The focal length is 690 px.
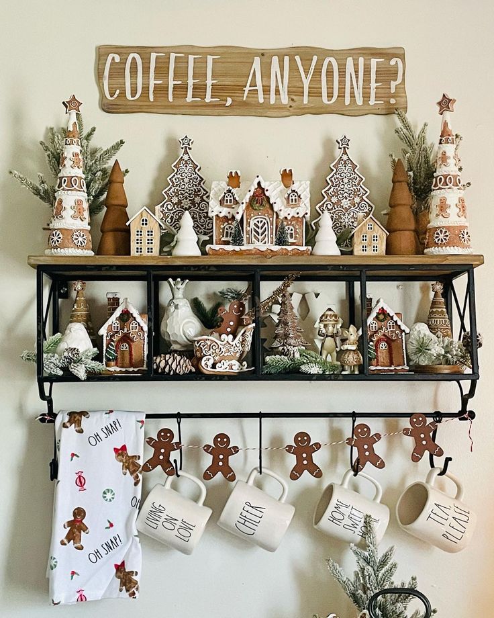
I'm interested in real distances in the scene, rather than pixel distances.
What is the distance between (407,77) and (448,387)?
29.4 inches

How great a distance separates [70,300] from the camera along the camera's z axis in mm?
1619

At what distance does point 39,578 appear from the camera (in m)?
1.57

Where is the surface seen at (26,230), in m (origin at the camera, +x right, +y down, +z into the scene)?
(-0.52, -0.19, 1.63)

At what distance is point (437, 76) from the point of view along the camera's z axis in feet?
5.48

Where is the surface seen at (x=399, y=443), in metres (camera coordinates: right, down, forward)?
(0.35, 0.31, 1.62)

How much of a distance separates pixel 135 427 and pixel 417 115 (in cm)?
99

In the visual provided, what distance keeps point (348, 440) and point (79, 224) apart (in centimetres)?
75

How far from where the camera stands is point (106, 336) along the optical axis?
4.95 feet

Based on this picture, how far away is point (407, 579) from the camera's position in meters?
1.58

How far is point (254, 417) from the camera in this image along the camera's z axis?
5.15 feet

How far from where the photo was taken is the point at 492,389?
1621 mm

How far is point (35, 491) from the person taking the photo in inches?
62.6

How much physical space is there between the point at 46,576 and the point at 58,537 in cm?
15

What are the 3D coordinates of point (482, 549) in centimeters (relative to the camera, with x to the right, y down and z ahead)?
(54, 55, 160)

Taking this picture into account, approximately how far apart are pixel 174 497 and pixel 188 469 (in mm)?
100

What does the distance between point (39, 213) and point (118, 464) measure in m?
0.61

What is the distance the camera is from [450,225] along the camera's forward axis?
149cm
